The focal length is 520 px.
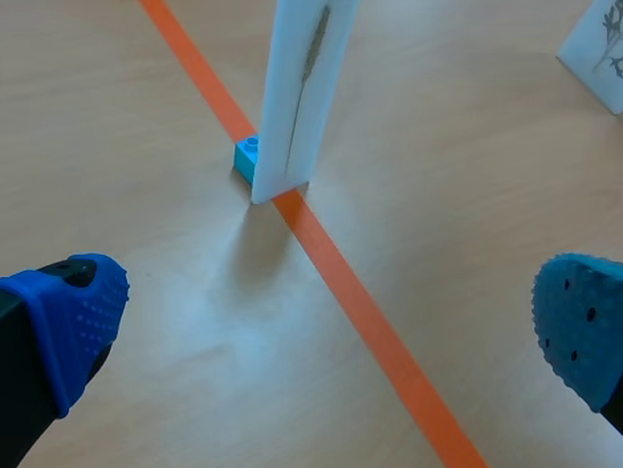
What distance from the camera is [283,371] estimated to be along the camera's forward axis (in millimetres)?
268

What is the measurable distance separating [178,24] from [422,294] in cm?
29.6

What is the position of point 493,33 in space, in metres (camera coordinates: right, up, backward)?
(0.179, 0.196, -0.525)

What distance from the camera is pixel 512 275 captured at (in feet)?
1.114

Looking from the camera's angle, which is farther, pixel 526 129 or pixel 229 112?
pixel 526 129

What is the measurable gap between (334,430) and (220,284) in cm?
10.0

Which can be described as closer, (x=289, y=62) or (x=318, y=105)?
(x=289, y=62)

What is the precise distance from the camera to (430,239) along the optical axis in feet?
1.126

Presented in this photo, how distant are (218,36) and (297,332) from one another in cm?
27.0

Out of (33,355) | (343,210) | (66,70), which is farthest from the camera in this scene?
(66,70)

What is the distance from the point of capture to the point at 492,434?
27.1 centimetres

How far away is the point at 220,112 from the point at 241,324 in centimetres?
17.0

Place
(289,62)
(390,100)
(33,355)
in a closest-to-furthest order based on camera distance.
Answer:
(33,355) → (289,62) → (390,100)

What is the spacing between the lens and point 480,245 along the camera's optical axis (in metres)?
0.349

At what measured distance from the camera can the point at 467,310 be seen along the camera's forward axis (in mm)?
315

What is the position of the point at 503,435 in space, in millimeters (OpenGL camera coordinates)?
(100, -106, -271)

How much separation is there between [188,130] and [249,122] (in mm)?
44

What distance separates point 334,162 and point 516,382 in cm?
18.3

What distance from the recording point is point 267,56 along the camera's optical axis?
16.82 inches

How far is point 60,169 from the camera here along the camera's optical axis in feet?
1.043

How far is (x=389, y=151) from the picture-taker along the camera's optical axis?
38.7 centimetres

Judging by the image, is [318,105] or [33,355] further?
[318,105]

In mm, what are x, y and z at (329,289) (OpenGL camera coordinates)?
(10, -33, -304)
